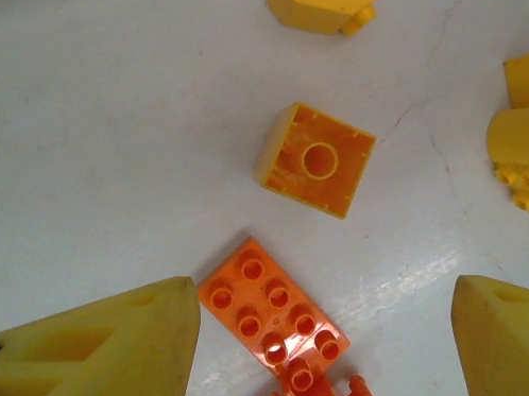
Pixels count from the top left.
best vertical move in the frame to get away from the red-orange two-by-four brick at x=275, y=308: up
In image terms, the vertical direction the upturned square brick at x=318, y=159 must move to reach the red-orange two-by-four brick at x=275, y=308 is down.
Relative to the gripper, the red-orange two-by-four brick at x=275, y=308 is on the left.
